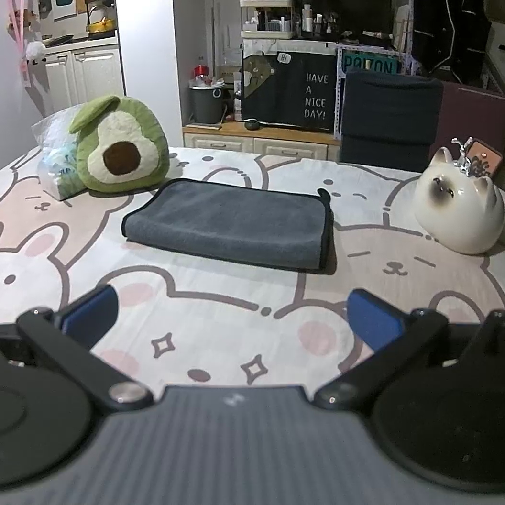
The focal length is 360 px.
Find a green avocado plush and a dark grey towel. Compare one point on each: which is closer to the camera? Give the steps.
Green avocado plush: at (123, 154), depth ≈ 62.6 cm
Dark grey towel: at (216, 221), depth ≈ 54.9 cm
Depths: 54.9 < 62.6
Closer to the camera: dark grey towel
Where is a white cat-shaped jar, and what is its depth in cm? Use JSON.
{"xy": [461, 210], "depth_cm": 44.8}
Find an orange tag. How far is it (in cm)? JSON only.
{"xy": [485, 160], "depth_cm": 46.3}
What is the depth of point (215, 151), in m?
0.804
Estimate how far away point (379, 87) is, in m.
1.169
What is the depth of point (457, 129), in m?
1.643
